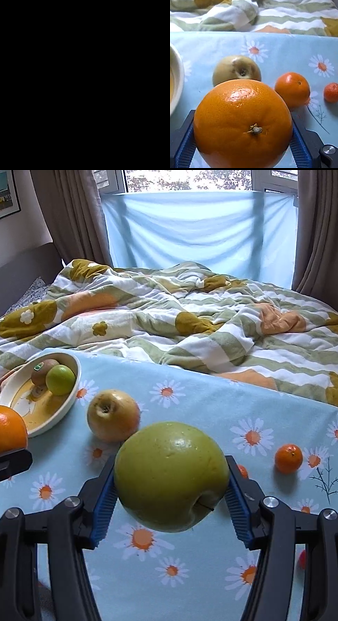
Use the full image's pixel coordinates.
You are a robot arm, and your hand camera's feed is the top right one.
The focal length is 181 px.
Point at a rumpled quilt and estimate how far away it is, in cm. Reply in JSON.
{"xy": [193, 1], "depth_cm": 66.7}
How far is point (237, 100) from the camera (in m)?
0.09
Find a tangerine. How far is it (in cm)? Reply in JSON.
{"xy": [292, 90], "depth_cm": 25.4}
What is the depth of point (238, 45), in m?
0.35
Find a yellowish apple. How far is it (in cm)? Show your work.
Position in the image: (236, 69)
Edges: (213, 71), (258, 66)
Apparent size = sqrt((258 - 213)^2 + (71 - 66)^2) = 45 px
Physical size: about 6.3 cm
Distance from the camera = focal length * physical size / apparent size = 181 * 6.3 / 45 = 25.3 cm
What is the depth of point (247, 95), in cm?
9.2
